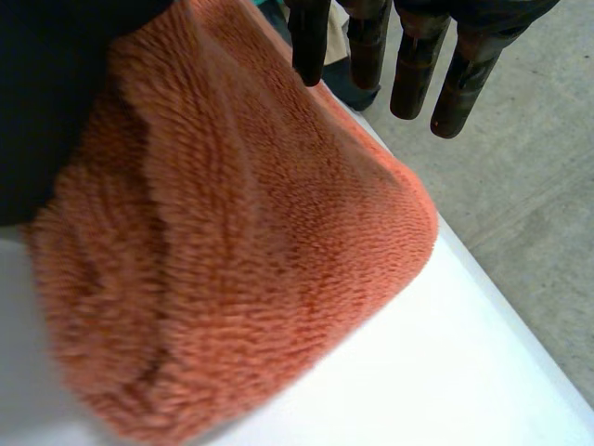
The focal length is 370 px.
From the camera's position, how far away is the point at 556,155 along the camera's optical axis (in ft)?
1.858

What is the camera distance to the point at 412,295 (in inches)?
10.10

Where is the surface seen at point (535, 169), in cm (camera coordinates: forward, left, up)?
(58.1, -38.8, 8.1)

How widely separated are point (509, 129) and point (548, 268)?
235 millimetres

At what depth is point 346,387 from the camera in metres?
0.140

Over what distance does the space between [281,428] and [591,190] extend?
624 mm

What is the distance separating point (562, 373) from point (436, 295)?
38.3cm

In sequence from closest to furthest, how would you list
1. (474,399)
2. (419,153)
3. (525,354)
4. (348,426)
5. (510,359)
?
1. (348,426)
2. (474,399)
3. (510,359)
4. (525,354)
5. (419,153)

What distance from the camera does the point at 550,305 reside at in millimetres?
544

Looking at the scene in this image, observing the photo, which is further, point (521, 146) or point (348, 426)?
point (521, 146)

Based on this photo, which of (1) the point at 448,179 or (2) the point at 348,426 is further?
(1) the point at 448,179

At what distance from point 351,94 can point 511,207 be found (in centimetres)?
34.3

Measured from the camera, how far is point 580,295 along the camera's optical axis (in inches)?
20.68

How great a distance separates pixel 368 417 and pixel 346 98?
25.27 inches

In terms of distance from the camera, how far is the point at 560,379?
46.5 cm

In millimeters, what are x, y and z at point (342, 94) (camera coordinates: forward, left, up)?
(689, -93, 237)

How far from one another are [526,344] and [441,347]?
12.04 inches

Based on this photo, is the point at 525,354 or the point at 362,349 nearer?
the point at 362,349

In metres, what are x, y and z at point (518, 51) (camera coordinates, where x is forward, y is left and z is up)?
(0.620, -0.385, 0.288)

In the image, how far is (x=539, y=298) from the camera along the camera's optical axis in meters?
0.554

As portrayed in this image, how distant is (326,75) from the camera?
66.3 centimetres

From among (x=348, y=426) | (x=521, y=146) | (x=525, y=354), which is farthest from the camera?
(x=521, y=146)

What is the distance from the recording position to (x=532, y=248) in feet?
1.868
